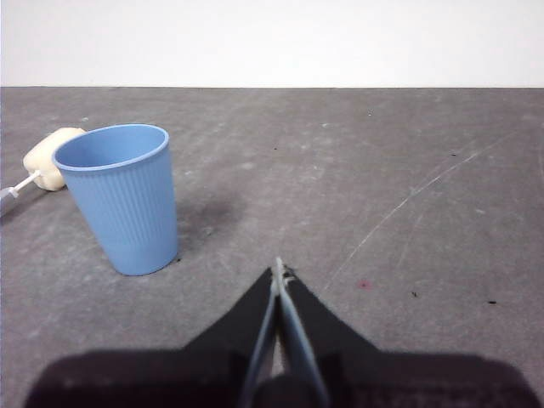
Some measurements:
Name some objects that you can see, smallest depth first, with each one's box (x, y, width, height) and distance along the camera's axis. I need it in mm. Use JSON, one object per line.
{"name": "blue plastic cup", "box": [53, 124, 125, 151], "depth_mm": 259}
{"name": "white sponge brush", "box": [0, 128, 85, 70], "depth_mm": 424}

